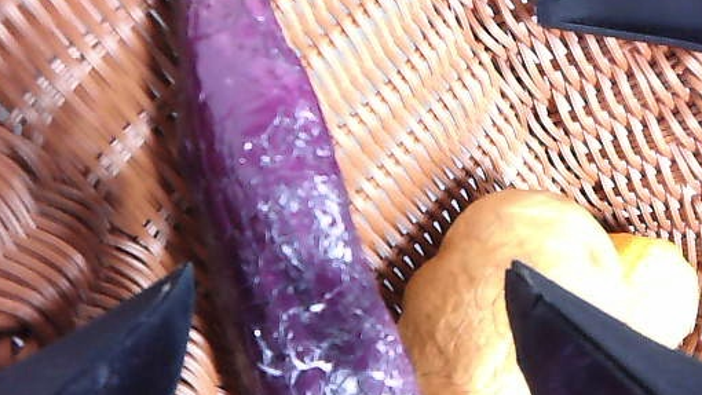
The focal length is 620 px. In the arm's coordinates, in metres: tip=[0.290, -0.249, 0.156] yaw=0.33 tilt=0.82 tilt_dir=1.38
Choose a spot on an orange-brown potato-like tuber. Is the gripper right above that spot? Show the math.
Orange-brown potato-like tuber: pixel (464, 306)
Going straight down, the gripper lands at: (350, 284)
Gap right in the image: about 0.030 m
Gap up in the image: about -0.004 m
Image right, in the arm's axes = (cos(yaw), sin(yaw)) = (cos(0.33), sin(0.33)) = (0.946, 0.324)
Image up, in the arm's axes = (-sin(yaw), cos(yaw)) = (-0.324, 0.946)
Move = gap right * image right + gap up * image up = 0.030 * (0.946, 0.324) + (-0.004) * (-0.324, 0.946) = (0.030, 0.006) m
Target = tip + move = (0.290, -0.249) + (0.030, 0.006) = (0.320, -0.243) m
Length of the move = sqrt(0.030^2 + 0.006^2) = 0.031 m
Lined up (within 0.02 m)? 0.031 >= 0.02, so no
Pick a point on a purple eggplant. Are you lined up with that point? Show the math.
Purple eggplant: pixel (271, 226)
Going straight down, the gripper lands at: (350, 284)
Gap right in the image: about -0.024 m
Gap up in the image: about 0.007 m
Image right, in the arm's axes = (cos(yaw), sin(yaw)) = (cos(0.33), sin(0.33)) = (0.946, 0.324)
Image up, in the arm's axes = (-sin(yaw), cos(yaw)) = (-0.324, 0.946)
Move = gap right * image right + gap up * image up = -0.024 * (0.946, 0.324) + 0.007 * (-0.324, 0.946) = (-0.025, -0.001) m
Target = tip + move = (0.290, -0.249) + (-0.025, -0.001) = (0.265, -0.250) m
Length of the move = sqrt((-0.025)^2 + (-0.001)^2) = 0.025 m
Lined up (within 0.02 m)? 0.025 >= 0.02, so no
